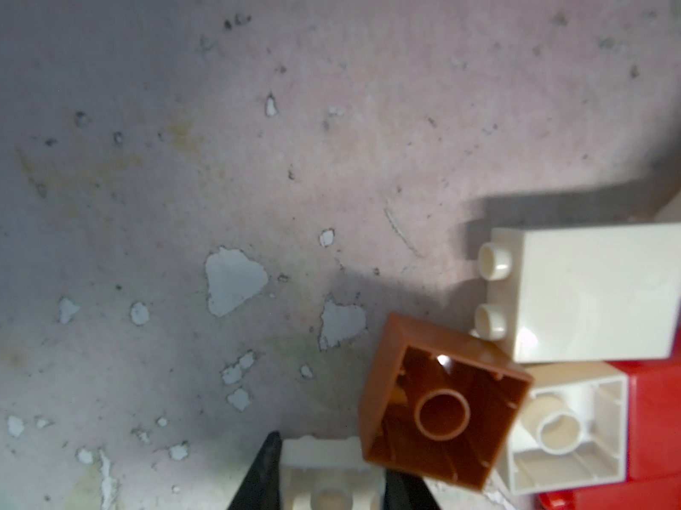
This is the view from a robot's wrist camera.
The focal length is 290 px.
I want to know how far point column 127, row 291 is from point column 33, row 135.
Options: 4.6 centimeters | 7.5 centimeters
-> 4.6 centimeters
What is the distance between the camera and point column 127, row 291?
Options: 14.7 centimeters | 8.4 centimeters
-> 8.4 centimeters
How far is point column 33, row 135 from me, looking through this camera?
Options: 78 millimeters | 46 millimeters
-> 78 millimeters
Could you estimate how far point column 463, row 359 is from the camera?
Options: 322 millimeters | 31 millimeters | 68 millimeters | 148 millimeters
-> 68 millimeters
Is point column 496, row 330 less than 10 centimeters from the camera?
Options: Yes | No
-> Yes
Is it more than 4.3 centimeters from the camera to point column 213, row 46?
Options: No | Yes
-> Yes
